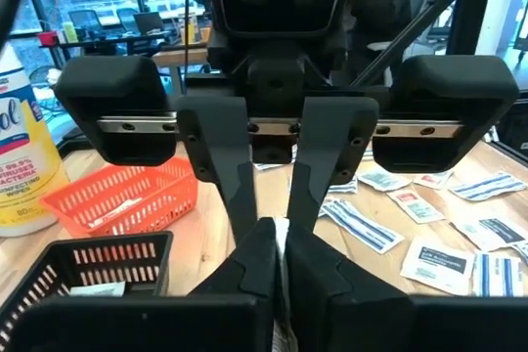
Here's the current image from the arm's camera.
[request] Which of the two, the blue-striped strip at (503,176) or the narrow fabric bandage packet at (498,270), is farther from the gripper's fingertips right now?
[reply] the blue-striped strip
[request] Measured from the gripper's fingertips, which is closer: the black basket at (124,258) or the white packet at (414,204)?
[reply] the black basket
